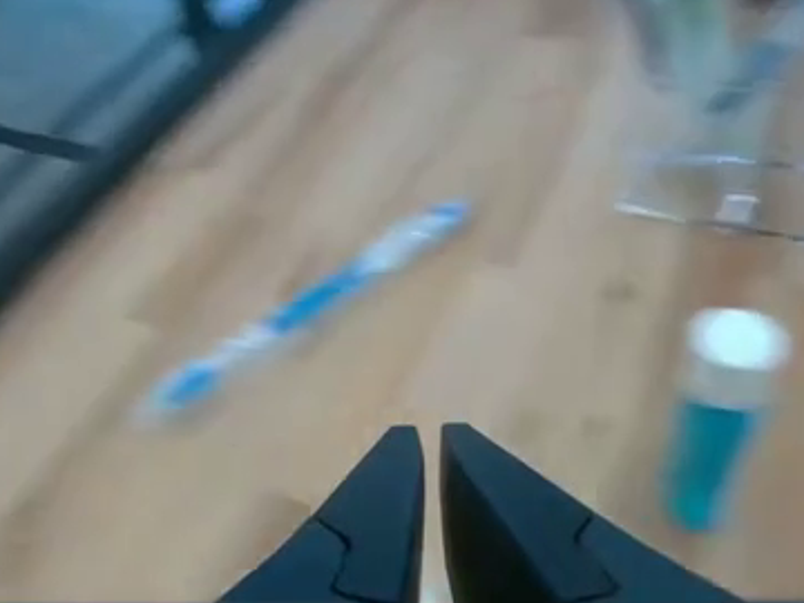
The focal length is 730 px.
How far is the white cap near 738,342 to the toothbrush near 193,385 (centimeters)? Leave out the unit.

22

Wider than 6 cm? I mean the white cap near 738,342.

nope

